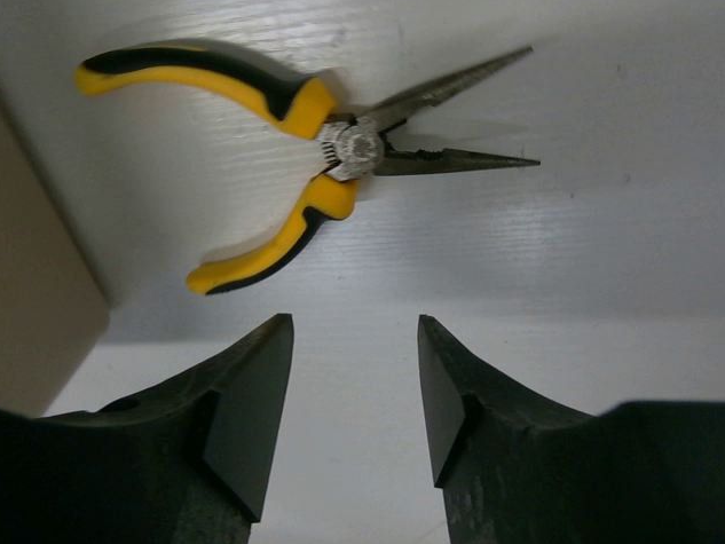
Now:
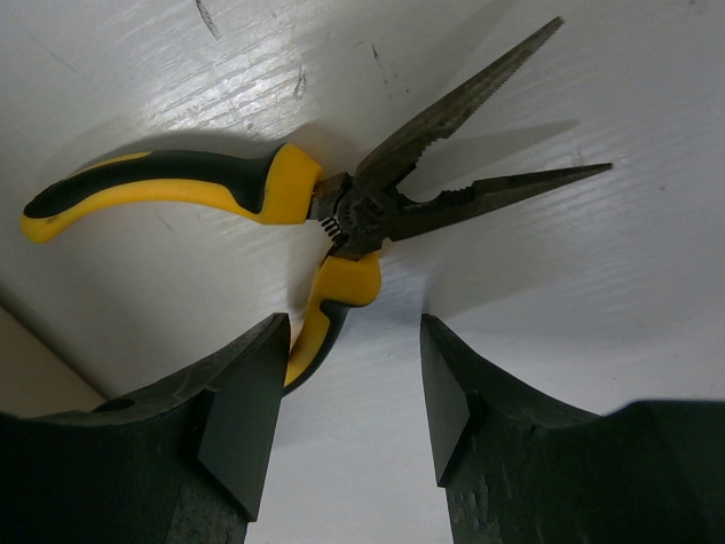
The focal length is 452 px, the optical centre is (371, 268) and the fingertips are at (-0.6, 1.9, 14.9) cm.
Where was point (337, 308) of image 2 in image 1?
[316, 216]
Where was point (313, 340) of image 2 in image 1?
[288, 239]
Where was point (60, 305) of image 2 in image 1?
[72, 157]
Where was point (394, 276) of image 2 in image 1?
[367, 203]
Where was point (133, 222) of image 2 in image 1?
[168, 104]
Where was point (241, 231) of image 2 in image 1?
[253, 139]
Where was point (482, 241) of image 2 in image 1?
[437, 199]
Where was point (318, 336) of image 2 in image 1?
[294, 236]
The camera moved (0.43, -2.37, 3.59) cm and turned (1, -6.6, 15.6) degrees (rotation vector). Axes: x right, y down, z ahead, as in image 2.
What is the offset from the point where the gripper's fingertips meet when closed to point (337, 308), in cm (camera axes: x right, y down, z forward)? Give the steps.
Match in image 1: (316, 216)
Lens distortion: small
Corrected for the turn = (316, 216) rotated by (-1, 6.6, -15.6) degrees = (357, 234)
Parallax in y = 234 - 308 = -74 px
Pixels from centre = 234 - 268 = -34 px
Depth = (focal length × move down - pixels from centre × move ahead) / parallax = (452 × (-2.37) - (-34) × 3.59) / (-74) = (-1071.24 - (-122.06)) / (-74) = -949.18 / (-74) = 12.8 cm
Right of the camera = (x - centre x) × depth / focal length = (337 - 371) × 12.8 / 452 = -1.0 cm
Down from the camera = (y - centre y) × depth / focal length = (308 - 268) × 12.8 / 452 = 1.1 cm
Offset = (right, down, depth) - fingertips = (-1.0, 1.1, 12.8) - (-0.6, 1.9, 14.9) = (-0.4, -0.8, -2.1) cm
Between the fingers? no
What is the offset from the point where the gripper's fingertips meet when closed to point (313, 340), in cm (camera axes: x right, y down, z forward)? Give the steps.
Match in image 1: (288, 239)
Lens distortion: small
Corrected for the turn = (288, 239) rotated by (-1, 6.6, -15.6) degrees = (337, 263)
Parallax in y = 263 - 340 = -77 px
Pixels from centre = 263 - 268 = -5 px
Depth = (focal length × move down - pixels from centre × move ahead) / parallax = (452 × (-2.37) - (-5) × 3.59) / (-77) = (-1071.24 - (-17.95)) / (-77) = -1053.29 / (-77) = 13.7 cm
Right of the camera = (x - centre x) × depth / focal length = (313 - 371) × 13.7 / 452 = -1.8 cm
Down from the camera = (y - centre y) × depth / focal length = (340 - 268) × 13.7 / 452 = 2.2 cm
Offset = (right, down, depth) - fingertips = (-1.8, 2.2, 13.7) - (-0.6, 1.9, 14.9) = (-1.2, 0.3, -1.2) cm
Between the fingers? yes
